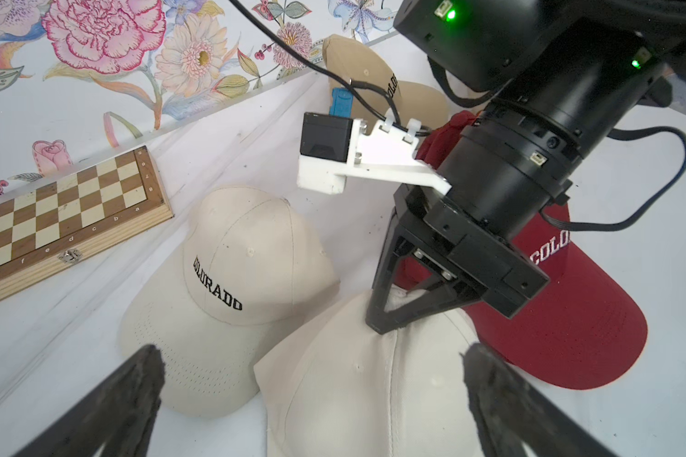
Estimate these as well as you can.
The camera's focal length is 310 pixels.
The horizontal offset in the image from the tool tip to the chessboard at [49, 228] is 31.9 cm left.
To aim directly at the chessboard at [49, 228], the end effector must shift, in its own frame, down.
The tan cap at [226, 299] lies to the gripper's left.
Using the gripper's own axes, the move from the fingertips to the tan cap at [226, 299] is 8.1 cm left, 12.3 cm down and 14.6 cm forward.
